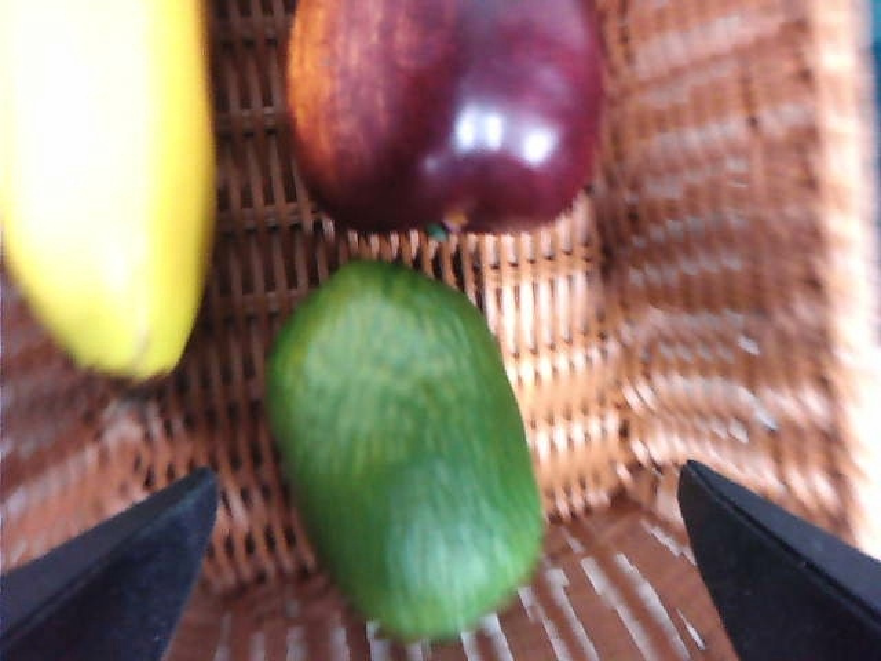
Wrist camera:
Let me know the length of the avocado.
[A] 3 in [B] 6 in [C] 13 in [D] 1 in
A
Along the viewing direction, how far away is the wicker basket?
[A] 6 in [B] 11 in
A
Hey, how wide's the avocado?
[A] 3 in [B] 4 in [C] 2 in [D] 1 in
C
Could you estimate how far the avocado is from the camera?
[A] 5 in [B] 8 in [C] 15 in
A
